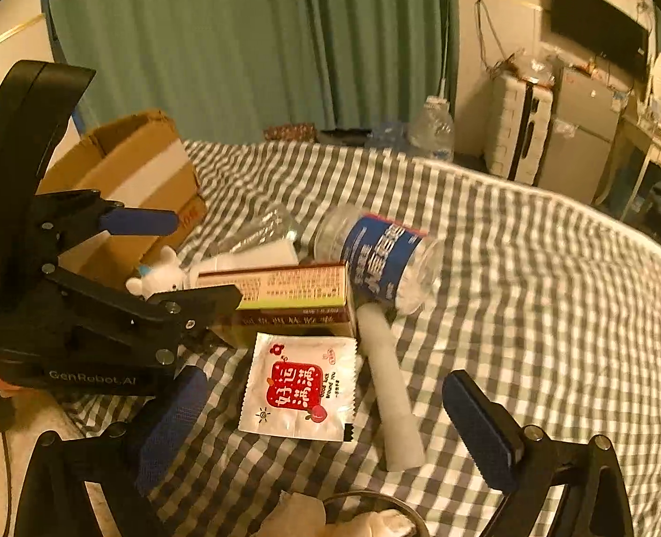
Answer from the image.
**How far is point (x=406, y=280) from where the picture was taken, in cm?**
Approximately 18.0cm.

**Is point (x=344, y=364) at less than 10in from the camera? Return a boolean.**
true

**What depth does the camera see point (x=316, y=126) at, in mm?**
1799mm, roughly.

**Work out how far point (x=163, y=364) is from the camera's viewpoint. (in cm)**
8.7cm, roughly.

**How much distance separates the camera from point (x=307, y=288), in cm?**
About 16.0cm.

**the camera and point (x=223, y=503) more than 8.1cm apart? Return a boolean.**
true

